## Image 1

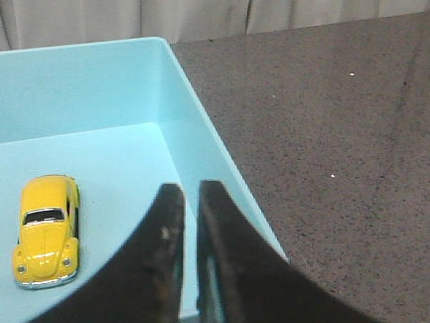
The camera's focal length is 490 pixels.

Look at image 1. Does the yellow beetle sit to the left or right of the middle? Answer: Left
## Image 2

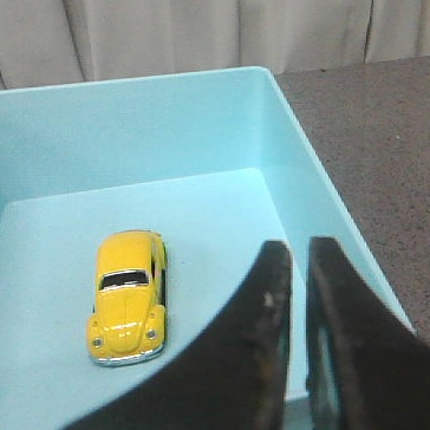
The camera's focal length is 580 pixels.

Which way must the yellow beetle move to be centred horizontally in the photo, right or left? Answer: Right
